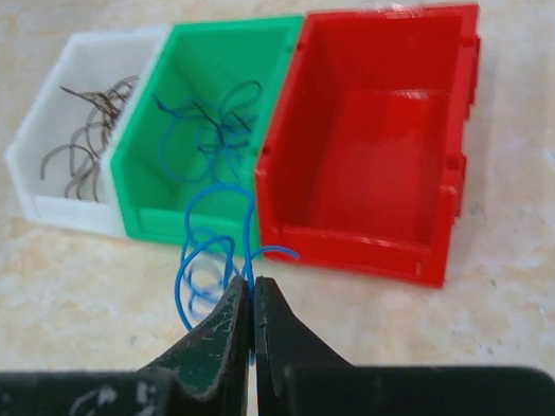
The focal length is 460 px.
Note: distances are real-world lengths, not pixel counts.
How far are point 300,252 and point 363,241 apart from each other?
44 millimetres

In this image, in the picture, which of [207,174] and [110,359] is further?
[207,174]

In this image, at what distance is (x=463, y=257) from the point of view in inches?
12.01

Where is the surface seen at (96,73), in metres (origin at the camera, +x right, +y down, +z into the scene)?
(-0.179, -0.133, 0.452)

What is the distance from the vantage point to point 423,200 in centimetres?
33.0

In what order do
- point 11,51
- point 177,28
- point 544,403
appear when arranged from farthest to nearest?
point 11,51 > point 177,28 > point 544,403

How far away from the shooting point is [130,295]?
377mm

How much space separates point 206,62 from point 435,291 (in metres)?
0.270

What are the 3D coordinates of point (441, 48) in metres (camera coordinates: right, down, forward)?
(0.115, -0.112, 0.325)

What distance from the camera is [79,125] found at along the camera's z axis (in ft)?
1.441

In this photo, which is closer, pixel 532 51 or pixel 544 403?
pixel 544 403

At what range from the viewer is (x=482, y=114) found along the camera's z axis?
1.144 ft

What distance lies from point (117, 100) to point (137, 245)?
0.154 m

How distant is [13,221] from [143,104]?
8.74 inches

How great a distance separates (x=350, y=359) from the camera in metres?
0.298

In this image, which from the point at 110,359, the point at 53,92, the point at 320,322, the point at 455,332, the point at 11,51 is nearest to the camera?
the point at 455,332

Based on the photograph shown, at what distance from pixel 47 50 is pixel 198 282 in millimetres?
428

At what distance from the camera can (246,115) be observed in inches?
16.57

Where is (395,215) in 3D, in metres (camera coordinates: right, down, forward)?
(0.085, 0.005, 0.332)

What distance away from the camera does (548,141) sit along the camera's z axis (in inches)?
12.72

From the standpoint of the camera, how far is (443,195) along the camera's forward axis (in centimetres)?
25.0

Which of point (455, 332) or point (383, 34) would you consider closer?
point (455, 332)

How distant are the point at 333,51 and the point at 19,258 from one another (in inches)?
13.81
